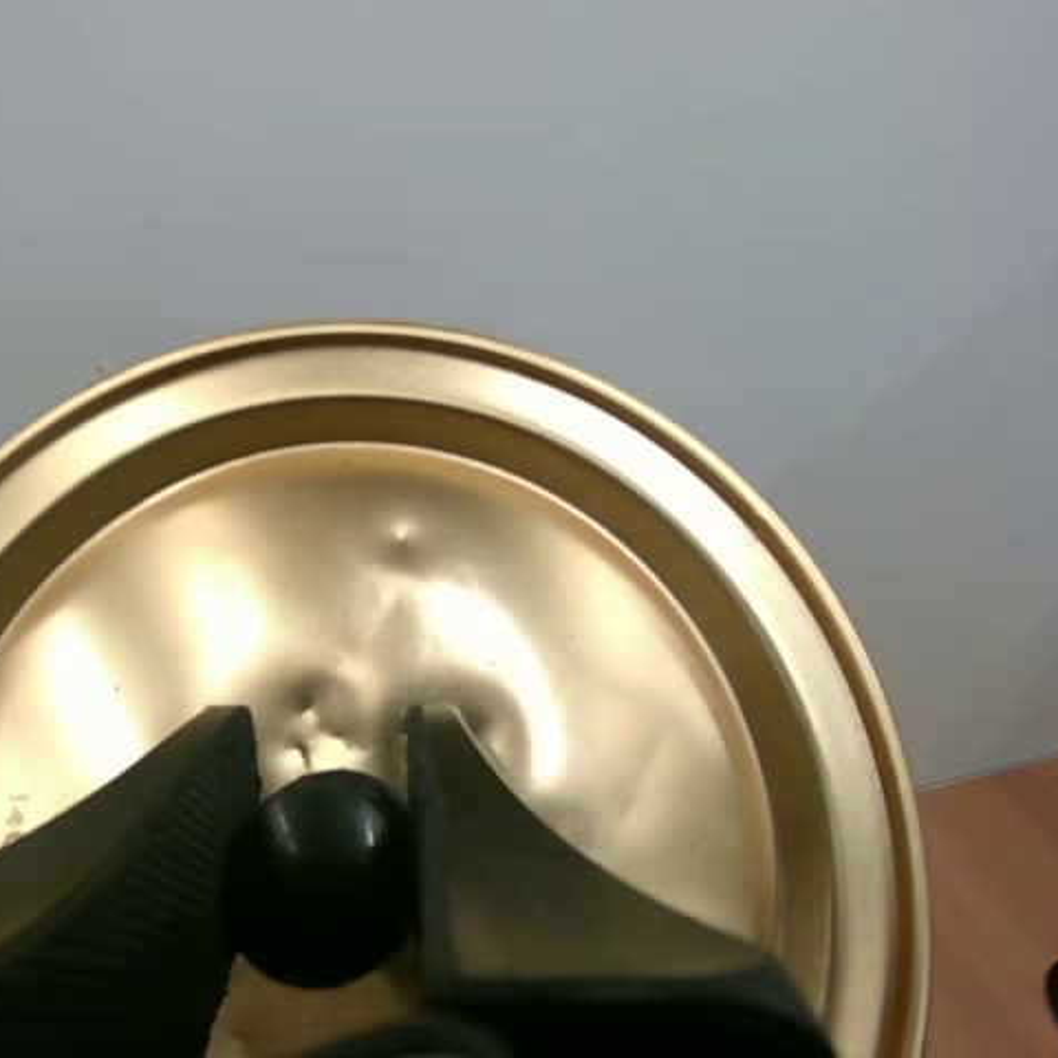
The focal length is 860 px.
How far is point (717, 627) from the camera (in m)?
0.140
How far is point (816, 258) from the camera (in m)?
0.381
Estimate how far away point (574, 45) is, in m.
0.309
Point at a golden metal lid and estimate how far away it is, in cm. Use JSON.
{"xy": [331, 527], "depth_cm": 14.7}
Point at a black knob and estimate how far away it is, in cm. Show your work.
Location: (322, 858)
Opposite edges: (319, 774), (319, 986)
Apparent size = 986 - 774 = 212 px
Actual size ~ 2.6 cm
Distance from the camera = focal length * actual size / apparent size = 860 * 2.6 / 212 = 10.5 cm
